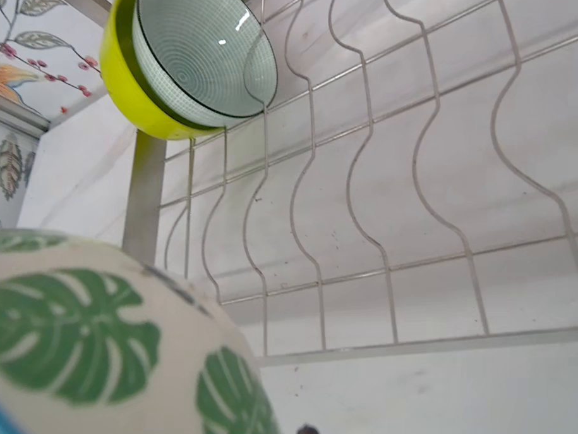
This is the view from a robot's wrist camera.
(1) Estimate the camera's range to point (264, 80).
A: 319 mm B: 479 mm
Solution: A: 319 mm
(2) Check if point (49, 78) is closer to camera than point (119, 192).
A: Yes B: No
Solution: B: No
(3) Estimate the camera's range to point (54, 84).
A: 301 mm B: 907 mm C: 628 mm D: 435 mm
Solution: C: 628 mm
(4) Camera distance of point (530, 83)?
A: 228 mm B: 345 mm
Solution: A: 228 mm
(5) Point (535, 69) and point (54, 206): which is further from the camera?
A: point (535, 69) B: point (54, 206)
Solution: B: point (54, 206)
